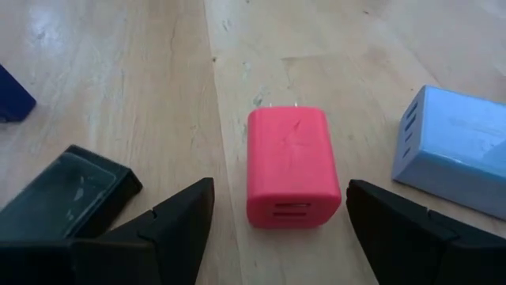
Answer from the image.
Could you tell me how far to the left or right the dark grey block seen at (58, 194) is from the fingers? Looks like 3.4 inches left.
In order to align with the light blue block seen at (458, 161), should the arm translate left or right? Right, no doubt.
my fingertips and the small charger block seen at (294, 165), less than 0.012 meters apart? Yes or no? No
